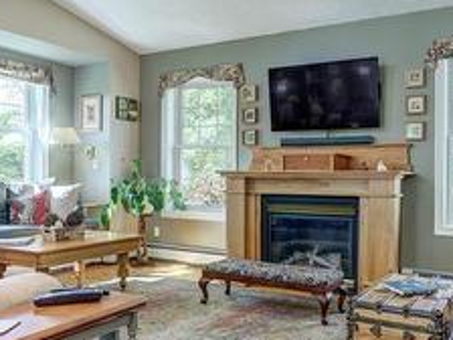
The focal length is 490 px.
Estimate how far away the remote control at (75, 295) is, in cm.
170.4
